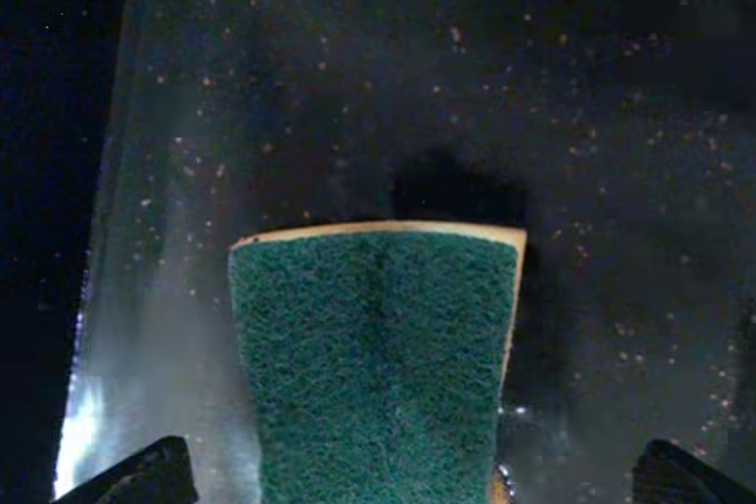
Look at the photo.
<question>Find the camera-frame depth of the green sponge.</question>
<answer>It's about 106 mm away.</answer>
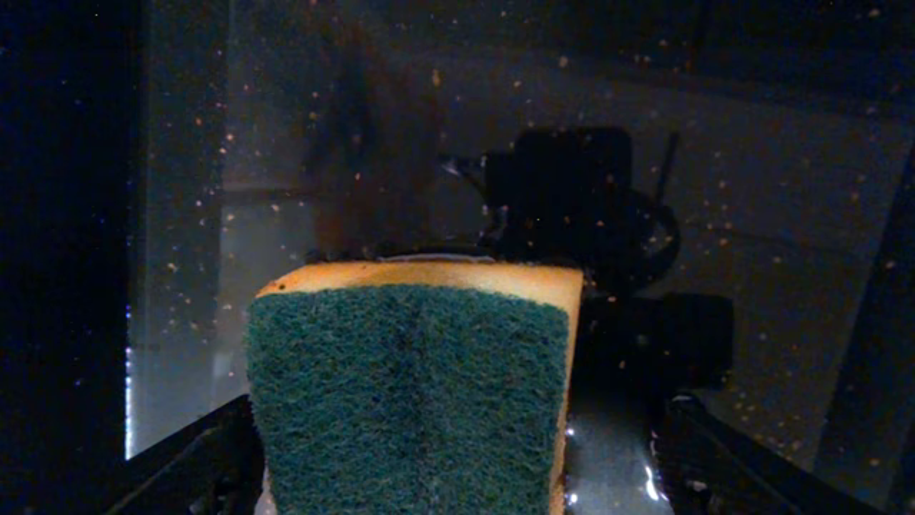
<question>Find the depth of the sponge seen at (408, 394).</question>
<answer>It's about 76 mm away.</answer>
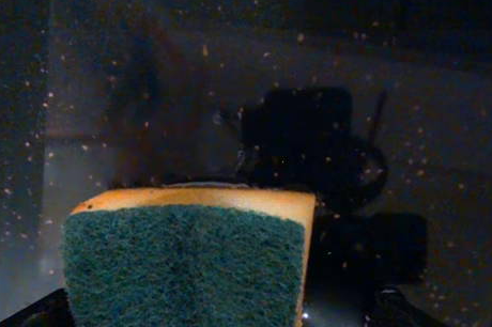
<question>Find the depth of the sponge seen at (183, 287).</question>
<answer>It's about 81 mm away.</answer>
